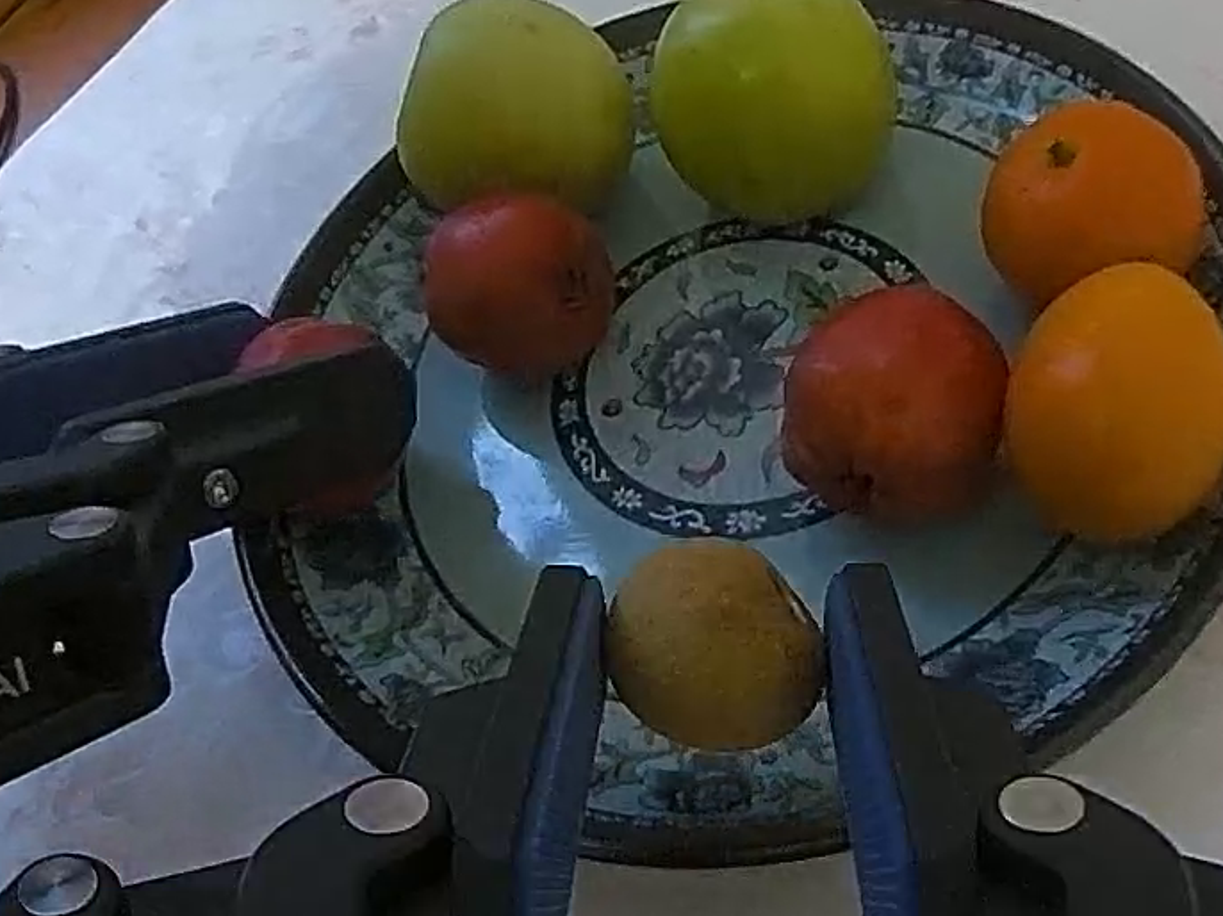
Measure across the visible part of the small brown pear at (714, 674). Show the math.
Physical size ≈ 2.4 cm
Opposite edges: (714, 539), (714, 754)
Size in pixels = 754 - 539 = 215 px
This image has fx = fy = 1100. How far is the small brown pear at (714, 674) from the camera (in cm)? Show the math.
Depth = focal length × physical size / size in pixels = 1100 × 2.4 / 215 = 12.3 cm
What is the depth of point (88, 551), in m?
0.083
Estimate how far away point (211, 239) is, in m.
0.249
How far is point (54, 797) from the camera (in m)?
0.156
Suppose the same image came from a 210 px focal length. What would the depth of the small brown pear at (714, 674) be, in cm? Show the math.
Depth = focal length × physical size / size in pixels = 210 × 2.4 / 215 = 2.3 cm
